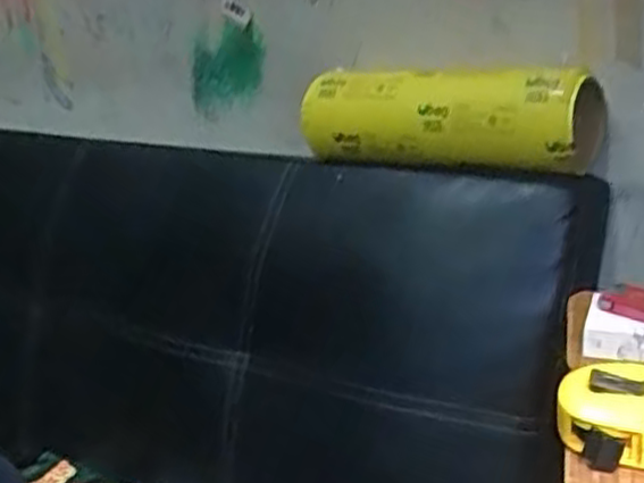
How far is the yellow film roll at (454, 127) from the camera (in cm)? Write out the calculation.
Edges: (299, 120), (606, 120)
Real size: about 31.7 cm
Size in the image = 606 - 299 = 307 px
Focal length: about 830 px
Depth = focal length * real size / size in the image = 830 * 31.7 / 307 = 85.7 cm
